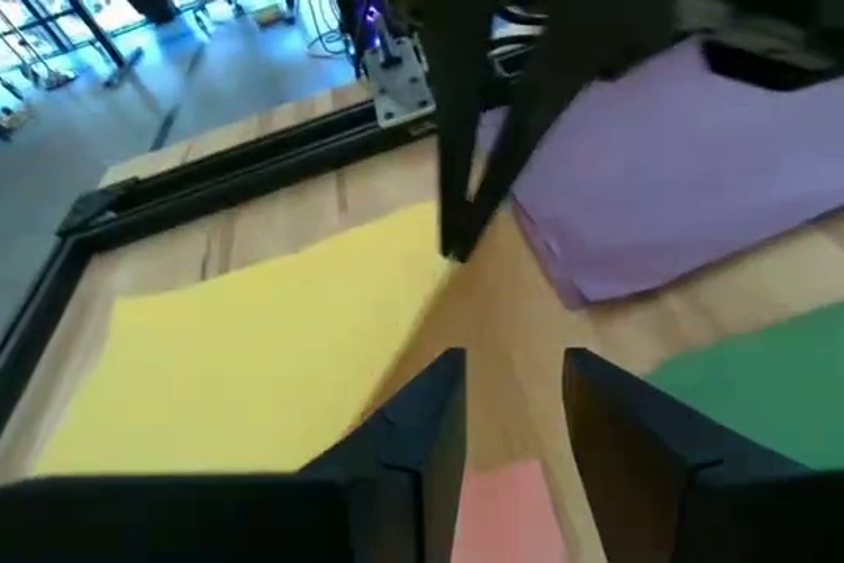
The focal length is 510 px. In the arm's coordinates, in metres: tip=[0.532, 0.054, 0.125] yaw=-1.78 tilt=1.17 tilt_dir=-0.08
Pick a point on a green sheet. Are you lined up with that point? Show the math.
Green sheet: at (840, 385)
Spot straight below the gripper: (593, 558)
Error right in the picture: about 0.111 m
Error up in the picture: about 0.056 m
Picture right, in the arm's axes = (cos(yaw), sin(yaw)) = (cos(-1.78), sin(-1.78)) = (-0.208, -0.978)
Picture up, in the arm's axes = (-sin(yaw), cos(yaw)) = (0.978, -0.208)
Move = error right * picture right + error up * picture up = 0.111 * (-0.208, -0.978) + 0.056 * (0.978, -0.208) = (0.032, -0.120) m
Goal = tip + move = (0.532, 0.054) + (0.032, -0.120) = (0.564, -0.066) m
Length of the move = sqrt(0.032^2 + (-0.120)^2) = 0.124 m
Lined up (within 0.02 m)? 0.124 >= 0.02, so no
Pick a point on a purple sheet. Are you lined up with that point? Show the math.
Purple sheet: at (690, 161)
Spot straight below the gripper: (593, 558)
Error right in the picture: about 0.098 m
Error up in the picture: about 0.221 m
Picture right, in the arm's axes = (cos(yaw), sin(yaw)) = (cos(-1.78), sin(-1.78)) = (-0.208, -0.978)
Picture up, in the arm's axes = (-sin(yaw), cos(yaw)) = (0.978, -0.208)
Move = error right * picture right + error up * picture up = 0.098 * (-0.208, -0.978) + 0.221 * (0.978, -0.208) = (0.196, -0.142) m
Goal = tip + move = (0.532, 0.054) + (0.196, -0.142) = (0.728, -0.088) m
Length of the move = sqrt(0.196^2 + (-0.142)^2) = 0.242 m
Lined up (within 0.02 m)? 0.242 >= 0.02, so no
